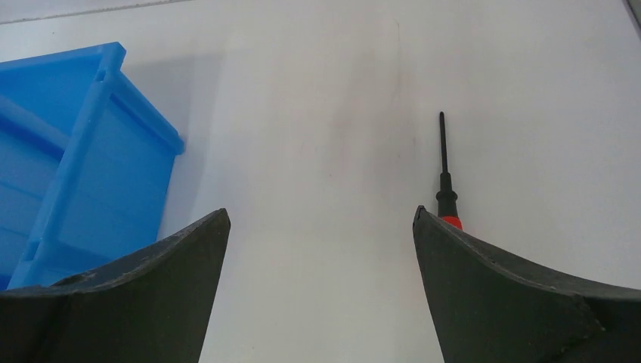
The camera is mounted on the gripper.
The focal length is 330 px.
(1) camera to the screwdriver located at (447,198) distance pls
Reply in plain English.
Solution: It's about 25.8 cm away.
(2) Who's closer to the camera, the surface at (301,330) or the surface at (552,19)? Reply in plain English.
Solution: The closer one is the surface at (301,330).
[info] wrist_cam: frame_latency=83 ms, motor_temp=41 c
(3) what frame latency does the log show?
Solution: the log shows a frame latency of 83 ms.
(4) Length of the straight line joining the surface at (20,130) and the screwdriver located at (447,198)? Reply in plain English.
Solution: roughly 40.6 cm
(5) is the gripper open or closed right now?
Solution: open
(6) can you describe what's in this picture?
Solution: a pale tabletop is seen from above, with two black gripper fingers reaching in from the bottom edge. a screwdriver with a black shaft and a red and black handle lies near the right finger, partly hidden by it. part of a blue plastic bin is on the left.
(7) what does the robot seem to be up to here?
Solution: reaching for a screwdriver
